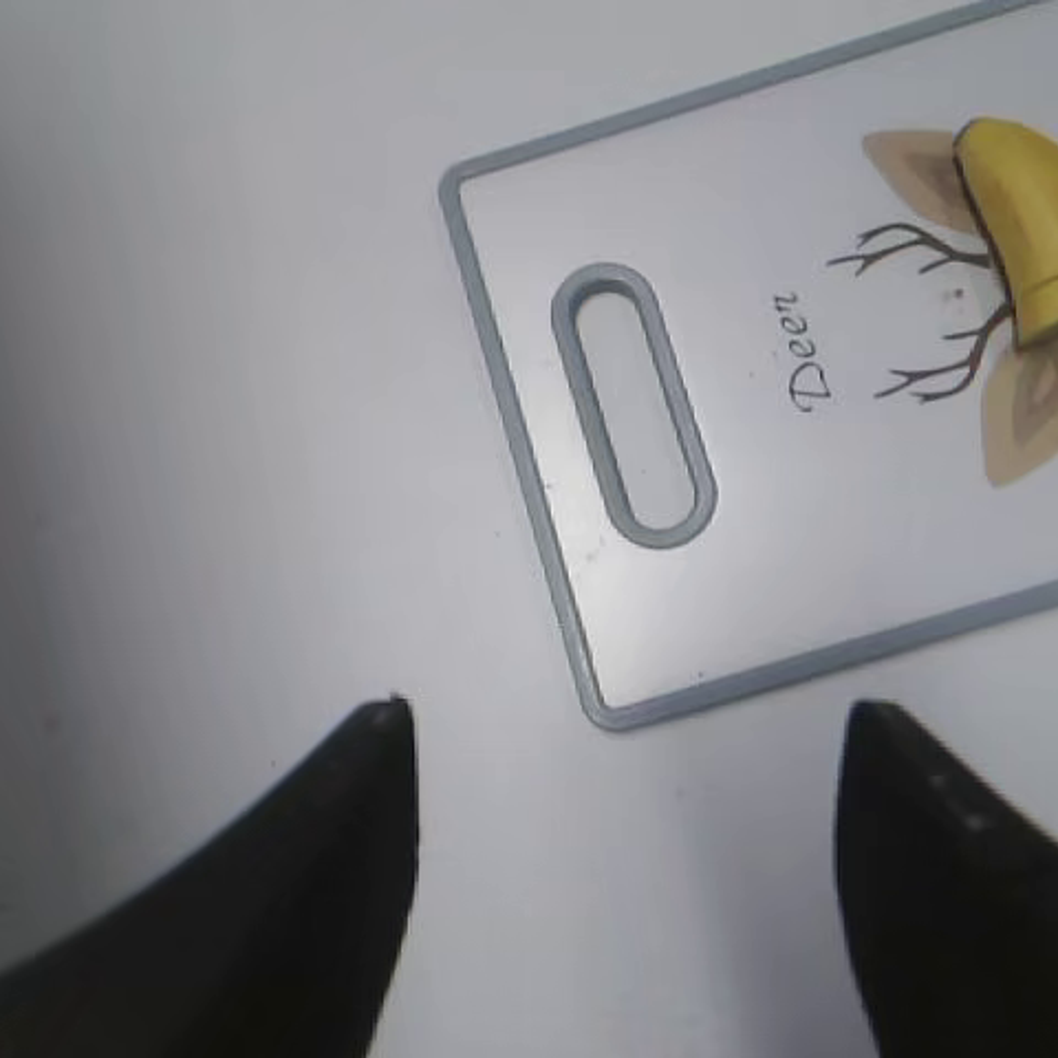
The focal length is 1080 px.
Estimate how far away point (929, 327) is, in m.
0.382
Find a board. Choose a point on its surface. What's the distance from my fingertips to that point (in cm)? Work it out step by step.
Where the fingertips would meet: pixel (620, 777), depth ≈ 12.0 cm
Board: pixel (900, 483), depth ≈ 37.3 cm
Ahead = object depth − fingertip depth = 37.3 − 12.0 = 25.3 cm
Right of the fingertips ≈ 10.1 cm
Down from the fingertips ≈ -3.4 cm
Straight-line distance = √(ahead² + right² + down²) = √(25.3² + 10.1² + (-3.4)²) = 27.5 cm
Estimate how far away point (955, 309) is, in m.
0.382
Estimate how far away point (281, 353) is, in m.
0.401
